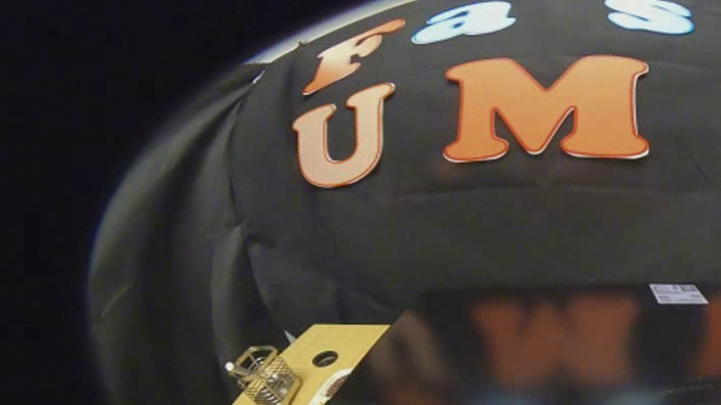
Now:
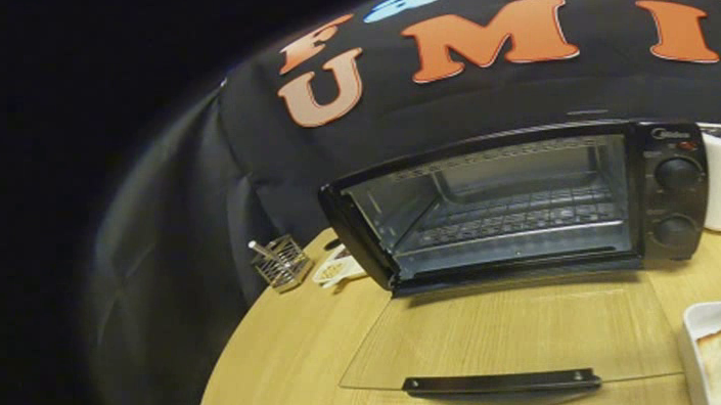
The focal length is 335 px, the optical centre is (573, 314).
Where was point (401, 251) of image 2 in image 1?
out of view
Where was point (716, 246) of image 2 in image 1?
out of view
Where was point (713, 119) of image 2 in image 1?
out of view
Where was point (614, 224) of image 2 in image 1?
out of view
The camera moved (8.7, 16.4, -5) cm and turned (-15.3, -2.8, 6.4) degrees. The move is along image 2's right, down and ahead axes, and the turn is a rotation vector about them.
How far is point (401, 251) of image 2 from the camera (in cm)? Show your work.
Same point in image 1: out of view, so can't triangulate
Estimated depth ≈ 34.0 cm
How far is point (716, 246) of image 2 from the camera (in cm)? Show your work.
Same point in image 1: out of view, so can't triangulate
Estimated depth ≈ 36.8 cm
